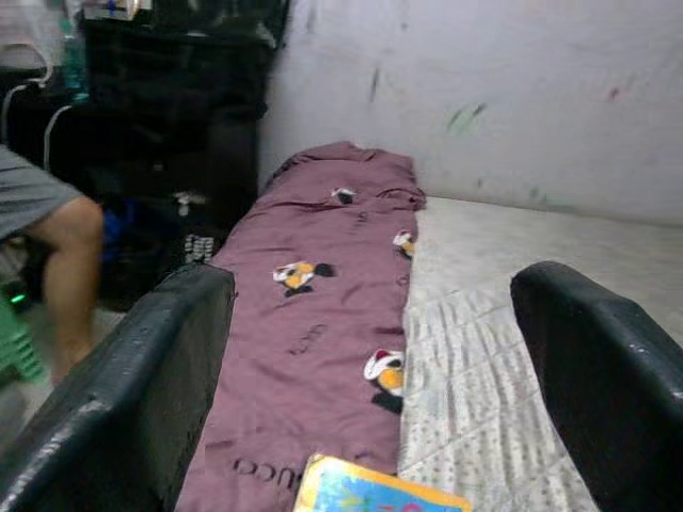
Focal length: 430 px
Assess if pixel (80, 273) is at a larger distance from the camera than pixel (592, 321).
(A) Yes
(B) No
(A)
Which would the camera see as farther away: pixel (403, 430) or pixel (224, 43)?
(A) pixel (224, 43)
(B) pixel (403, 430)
(A)
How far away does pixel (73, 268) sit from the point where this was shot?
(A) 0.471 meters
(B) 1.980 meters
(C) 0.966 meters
(C)
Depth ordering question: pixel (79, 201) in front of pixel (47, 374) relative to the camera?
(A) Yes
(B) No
(A)
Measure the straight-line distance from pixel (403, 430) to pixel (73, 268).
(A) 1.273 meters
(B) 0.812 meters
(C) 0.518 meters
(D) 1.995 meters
(B)
